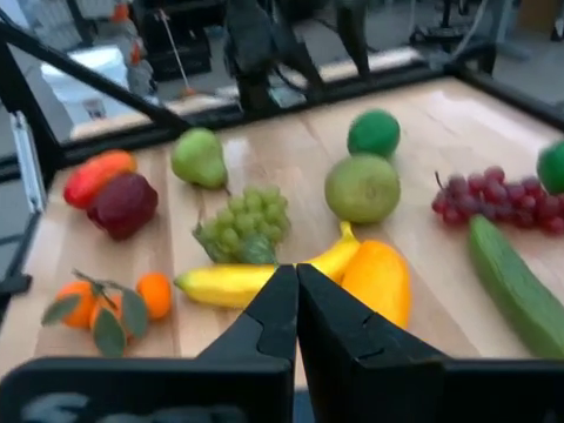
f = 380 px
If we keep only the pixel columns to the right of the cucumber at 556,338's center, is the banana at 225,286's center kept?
no
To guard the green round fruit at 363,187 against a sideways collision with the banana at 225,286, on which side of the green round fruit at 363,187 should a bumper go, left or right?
left
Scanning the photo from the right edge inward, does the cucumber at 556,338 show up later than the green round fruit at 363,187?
no
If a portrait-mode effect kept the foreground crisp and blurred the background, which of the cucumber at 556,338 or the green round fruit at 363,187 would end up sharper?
the cucumber
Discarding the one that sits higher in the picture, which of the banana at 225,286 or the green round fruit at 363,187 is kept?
the banana
